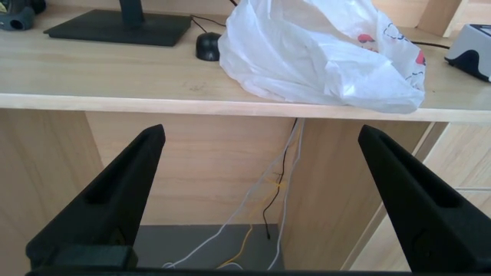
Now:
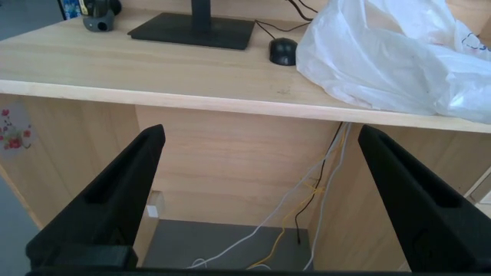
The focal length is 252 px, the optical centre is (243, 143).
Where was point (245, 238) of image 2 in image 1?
[214, 237]
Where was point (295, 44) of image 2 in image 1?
[218, 38]
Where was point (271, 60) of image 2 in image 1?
[196, 56]
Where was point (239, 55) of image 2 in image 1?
[167, 52]
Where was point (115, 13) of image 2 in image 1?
[37, 10]
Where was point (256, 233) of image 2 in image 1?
[222, 231]
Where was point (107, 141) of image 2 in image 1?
[48, 147]
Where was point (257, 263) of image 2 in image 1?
[227, 262]
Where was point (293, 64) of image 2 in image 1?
[217, 59]
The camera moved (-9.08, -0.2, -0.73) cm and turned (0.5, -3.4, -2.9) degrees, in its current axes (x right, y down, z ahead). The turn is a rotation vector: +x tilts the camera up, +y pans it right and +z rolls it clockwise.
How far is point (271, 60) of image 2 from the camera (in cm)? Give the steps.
Same point in image 1: (196, 56)
Lens distortion: small
Corrected for the turn = (196, 56) rotated by (-0.5, 3.4, 2.9) degrees = (216, 57)
Shift in x = 216 - 271 = -55 px
Pixels from centre = 216 - 243 = -27 px
Depth = (focal length * move right - pixels from centre * move ahead) / shift = (252 * (-9.08) - (-27) * (-0.73)) / (-55) = (-2288.16 - 19.71) / (-55) = -2307.87 / (-55) = 42.0 cm
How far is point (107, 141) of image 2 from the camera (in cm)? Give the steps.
Same point in image 1: (48, 147)
Lens distortion: small
Corrected for the turn = (48, 147) rotated by (-0.5, 3.4, 2.9) degrees = (71, 140)
Shift in x = 71 - 107 = -36 px
Pixels from centre = 71 - 243 = -172 px
Depth = (focal length * move right - pixels from centre * move ahead) / shift = (252 * (-9.08) - (-172) * (-0.73)) / (-36) = (-2288.16 - 125.56) / (-36) = -2413.72 / (-36) = 67.0 cm
